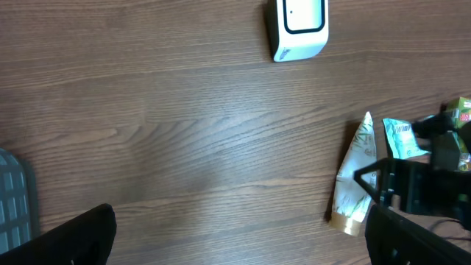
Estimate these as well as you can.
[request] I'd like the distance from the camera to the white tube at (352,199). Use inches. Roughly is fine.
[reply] The camera sees the white tube at a depth of 16 inches.
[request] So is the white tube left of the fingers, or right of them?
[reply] With the gripper as reference, the white tube sits to the right.
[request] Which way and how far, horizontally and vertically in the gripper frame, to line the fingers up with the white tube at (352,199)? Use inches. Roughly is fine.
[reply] To center the white tube at (352,199) on the tool axis, the gripper moves 8 inches right and 8 inches down.
